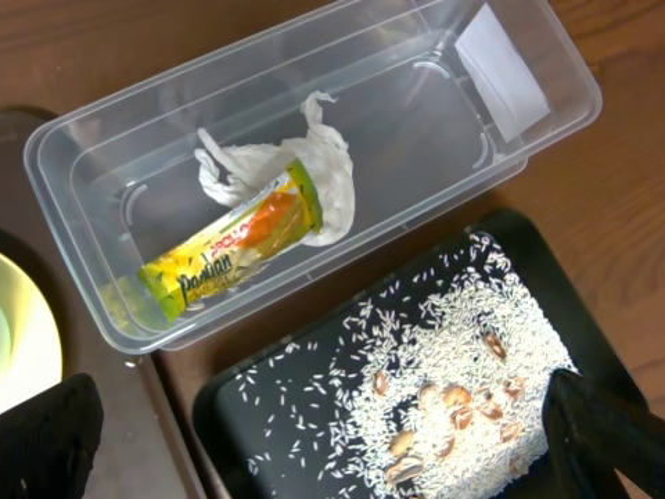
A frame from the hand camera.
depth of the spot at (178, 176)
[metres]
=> 0.333 metres
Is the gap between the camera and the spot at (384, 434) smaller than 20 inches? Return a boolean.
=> true
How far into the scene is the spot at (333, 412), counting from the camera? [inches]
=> 12.7 inches
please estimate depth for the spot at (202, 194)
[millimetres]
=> 334 millimetres
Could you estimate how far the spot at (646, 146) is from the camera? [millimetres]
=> 402 millimetres
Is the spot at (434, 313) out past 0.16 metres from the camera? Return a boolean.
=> true
